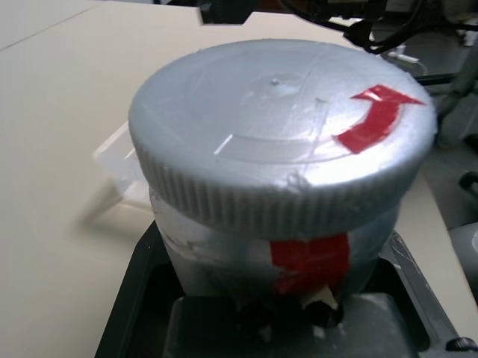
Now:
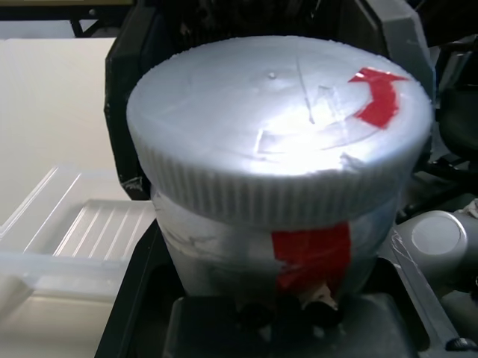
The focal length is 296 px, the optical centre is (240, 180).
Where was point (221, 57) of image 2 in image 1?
moved
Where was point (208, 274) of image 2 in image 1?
on the gripper
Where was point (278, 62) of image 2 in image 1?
moved
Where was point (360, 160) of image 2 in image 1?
moved
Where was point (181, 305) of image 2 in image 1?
on the gripper
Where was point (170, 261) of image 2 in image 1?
on the gripper
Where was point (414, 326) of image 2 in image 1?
on the gripper
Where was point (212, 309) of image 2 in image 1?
on the gripper
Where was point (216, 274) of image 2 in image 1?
on the gripper
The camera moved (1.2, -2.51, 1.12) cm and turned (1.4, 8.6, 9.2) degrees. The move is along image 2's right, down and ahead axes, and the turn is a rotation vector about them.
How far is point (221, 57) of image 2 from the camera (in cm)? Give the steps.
Match in image 1: it moved, so can't triangulate
Depth ~ 7.2 cm
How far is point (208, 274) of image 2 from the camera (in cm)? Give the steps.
Match in image 1: it moves with the camera, so can't triangulate
Depth ~ 6.5 cm
